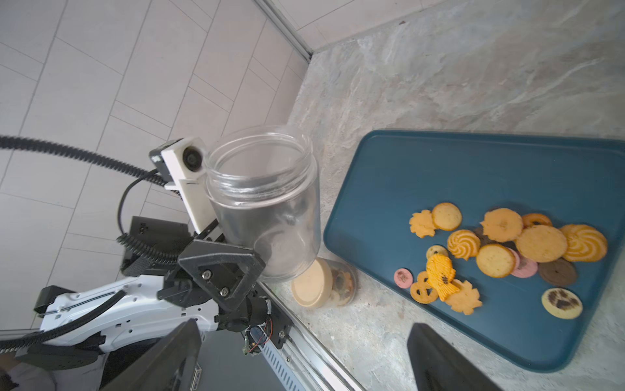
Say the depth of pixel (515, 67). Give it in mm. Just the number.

347

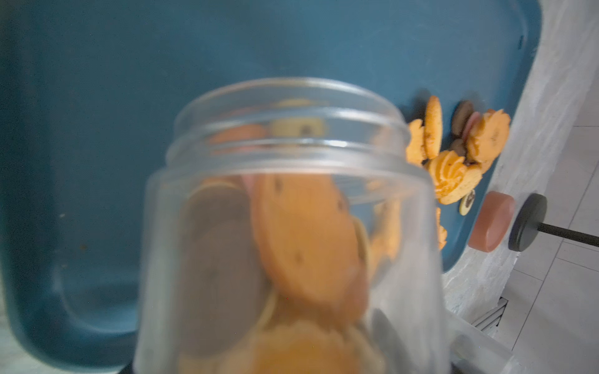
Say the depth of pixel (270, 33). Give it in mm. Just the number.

92

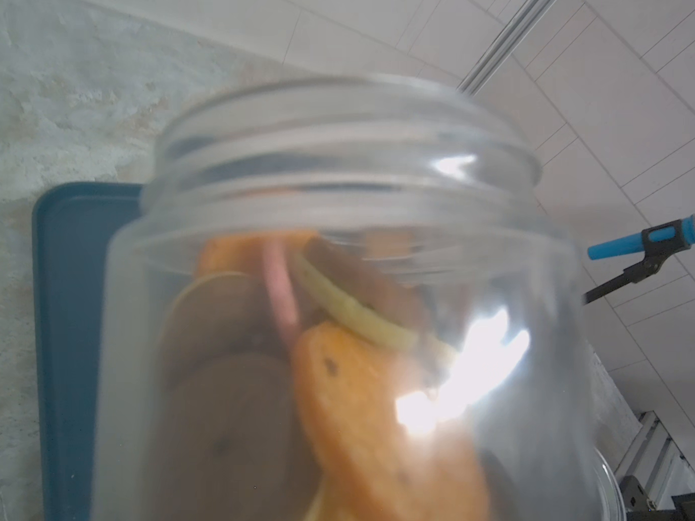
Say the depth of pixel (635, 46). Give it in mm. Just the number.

596

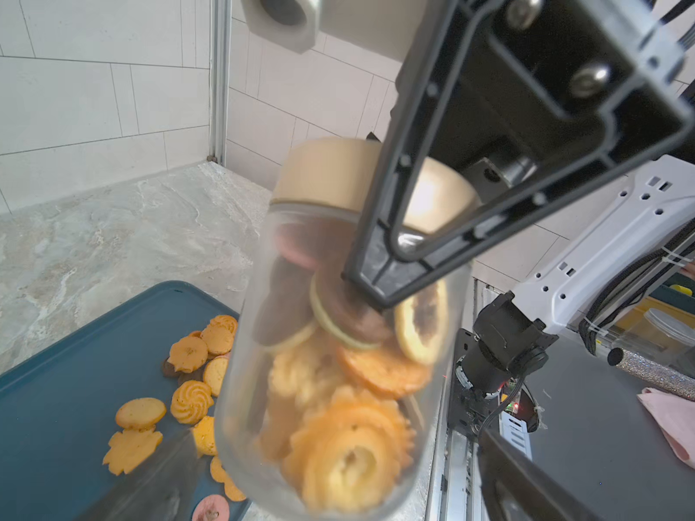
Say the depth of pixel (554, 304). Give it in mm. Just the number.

349

